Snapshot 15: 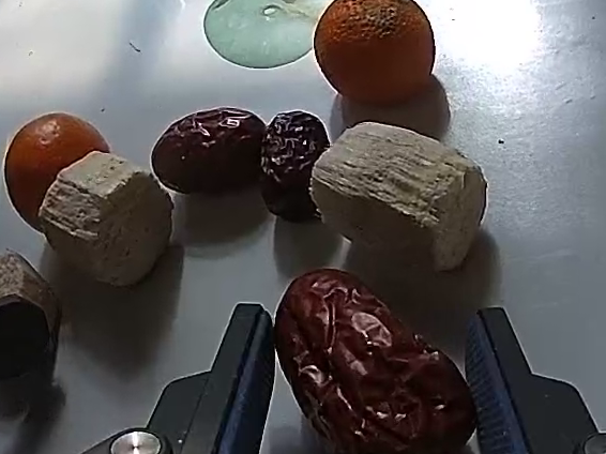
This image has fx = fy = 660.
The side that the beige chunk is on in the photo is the right.
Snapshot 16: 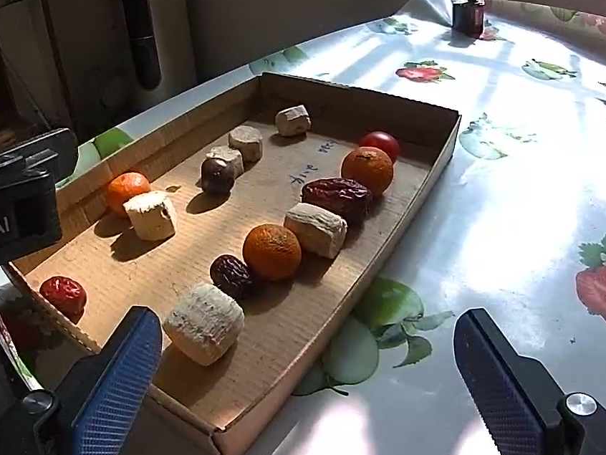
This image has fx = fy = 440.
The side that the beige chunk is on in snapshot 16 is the left.
